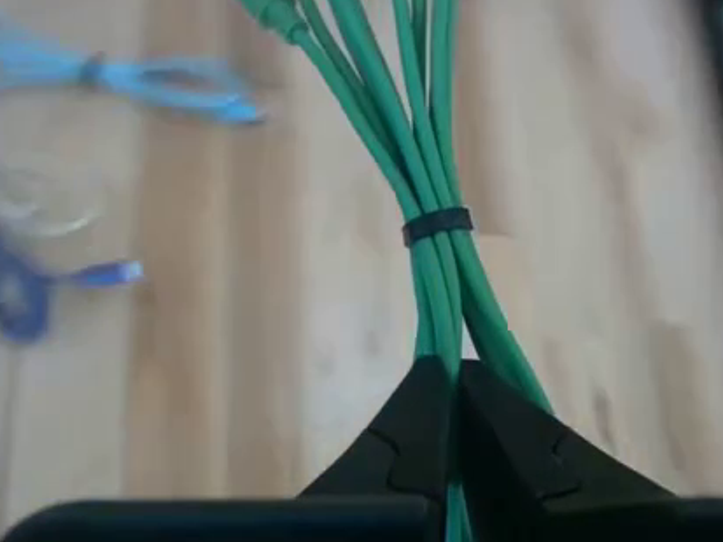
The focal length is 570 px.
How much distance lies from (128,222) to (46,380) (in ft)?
0.268

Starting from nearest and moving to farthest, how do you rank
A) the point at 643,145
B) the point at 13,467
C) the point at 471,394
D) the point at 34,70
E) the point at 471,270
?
the point at 471,394 → the point at 471,270 → the point at 13,467 → the point at 34,70 → the point at 643,145

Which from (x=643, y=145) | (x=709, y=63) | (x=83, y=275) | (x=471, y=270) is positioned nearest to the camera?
(x=471, y=270)

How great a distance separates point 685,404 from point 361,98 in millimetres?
319

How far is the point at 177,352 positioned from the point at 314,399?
2.73 inches

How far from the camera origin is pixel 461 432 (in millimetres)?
87

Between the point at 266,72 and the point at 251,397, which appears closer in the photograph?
the point at 251,397

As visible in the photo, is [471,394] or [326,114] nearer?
[471,394]

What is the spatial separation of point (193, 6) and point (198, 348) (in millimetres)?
196

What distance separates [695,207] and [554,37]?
15.5 centimetres

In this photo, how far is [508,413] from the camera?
78 mm

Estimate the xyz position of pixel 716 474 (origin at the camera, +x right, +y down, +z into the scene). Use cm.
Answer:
(21.6, 12.4, 32.7)

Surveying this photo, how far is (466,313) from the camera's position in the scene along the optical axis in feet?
0.369

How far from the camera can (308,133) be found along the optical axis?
1.071ft

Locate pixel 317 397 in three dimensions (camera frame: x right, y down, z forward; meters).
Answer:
(-0.021, 0.064, 0.286)

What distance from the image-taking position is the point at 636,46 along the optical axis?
41.3 cm

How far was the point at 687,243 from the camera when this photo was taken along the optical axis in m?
0.372

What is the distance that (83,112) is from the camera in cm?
29.8

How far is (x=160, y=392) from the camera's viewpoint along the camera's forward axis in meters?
0.269

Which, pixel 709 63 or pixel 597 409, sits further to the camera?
pixel 709 63

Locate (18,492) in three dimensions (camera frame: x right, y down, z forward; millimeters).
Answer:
(-144, 93, 245)

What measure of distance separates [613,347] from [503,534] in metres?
0.299

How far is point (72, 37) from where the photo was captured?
308 mm
